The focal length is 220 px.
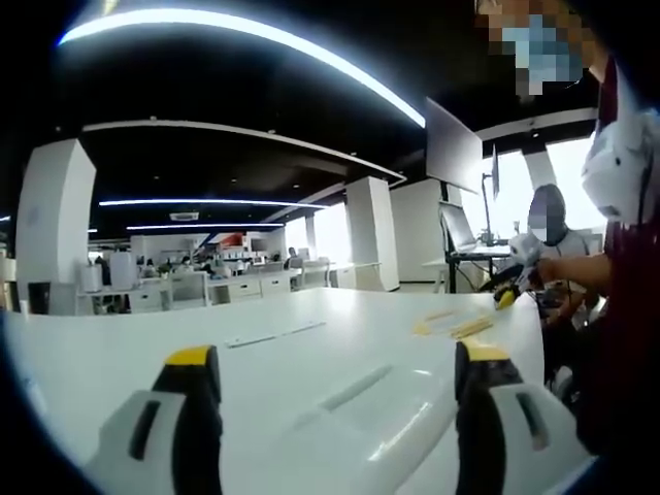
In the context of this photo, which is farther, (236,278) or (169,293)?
(236,278)

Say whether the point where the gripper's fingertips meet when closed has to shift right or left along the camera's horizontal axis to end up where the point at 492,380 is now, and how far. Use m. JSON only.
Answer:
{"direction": "right", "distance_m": 0.065}

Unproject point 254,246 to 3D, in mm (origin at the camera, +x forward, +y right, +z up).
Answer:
(5972, -2306, -13)

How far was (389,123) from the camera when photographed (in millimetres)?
3066

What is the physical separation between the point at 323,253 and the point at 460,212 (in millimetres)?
5392

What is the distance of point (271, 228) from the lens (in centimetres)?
643.7

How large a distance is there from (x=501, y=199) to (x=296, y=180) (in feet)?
15.126

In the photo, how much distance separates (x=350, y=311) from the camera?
717 mm

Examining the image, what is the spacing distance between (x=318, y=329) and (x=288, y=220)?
6178 mm

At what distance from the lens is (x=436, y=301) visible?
2.259 feet

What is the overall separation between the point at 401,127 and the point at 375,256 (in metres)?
2.620

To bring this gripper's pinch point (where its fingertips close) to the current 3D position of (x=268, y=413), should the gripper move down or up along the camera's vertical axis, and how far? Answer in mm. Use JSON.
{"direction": "down", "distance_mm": 168}

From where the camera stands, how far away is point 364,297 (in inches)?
36.76

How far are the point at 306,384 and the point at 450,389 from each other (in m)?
0.217

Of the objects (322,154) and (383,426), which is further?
(322,154)

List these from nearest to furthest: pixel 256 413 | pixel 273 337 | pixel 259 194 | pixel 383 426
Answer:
pixel 383 426 → pixel 256 413 → pixel 273 337 → pixel 259 194

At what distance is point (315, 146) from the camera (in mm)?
3217

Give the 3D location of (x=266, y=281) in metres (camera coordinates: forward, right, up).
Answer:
(2.558, -0.830, -0.425)

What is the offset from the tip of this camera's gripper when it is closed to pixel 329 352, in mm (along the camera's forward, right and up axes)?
(286, -7, -168)

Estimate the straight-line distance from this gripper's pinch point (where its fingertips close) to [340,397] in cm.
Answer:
20.4

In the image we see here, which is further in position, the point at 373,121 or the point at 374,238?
the point at 374,238

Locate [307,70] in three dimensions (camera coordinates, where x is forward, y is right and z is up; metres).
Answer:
(1.817, -0.292, 1.972)

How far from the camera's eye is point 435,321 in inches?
19.69

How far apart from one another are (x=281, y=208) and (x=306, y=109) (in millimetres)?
4062

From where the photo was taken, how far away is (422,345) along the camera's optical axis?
379 mm

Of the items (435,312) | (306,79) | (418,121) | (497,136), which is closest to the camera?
(435,312)

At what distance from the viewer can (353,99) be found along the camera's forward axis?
8.009ft
